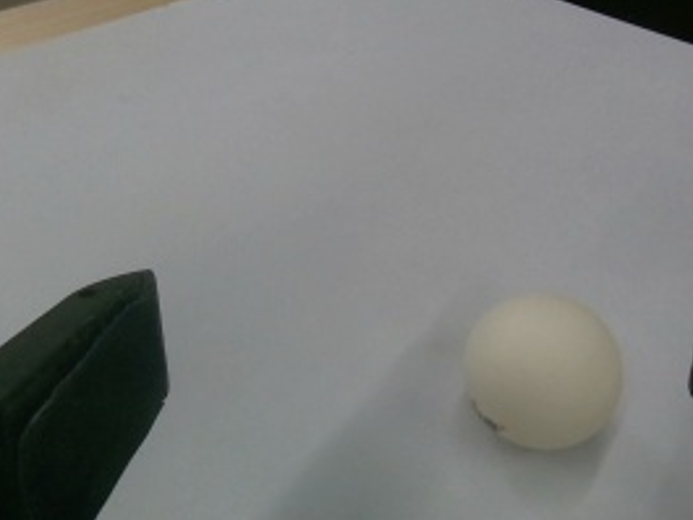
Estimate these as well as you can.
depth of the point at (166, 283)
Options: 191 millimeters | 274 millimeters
191 millimeters
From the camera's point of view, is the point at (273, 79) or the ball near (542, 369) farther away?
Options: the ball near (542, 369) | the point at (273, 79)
the point at (273, 79)
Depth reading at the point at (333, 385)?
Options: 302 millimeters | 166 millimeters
166 millimeters
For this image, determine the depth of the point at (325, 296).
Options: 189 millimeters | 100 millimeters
189 millimeters
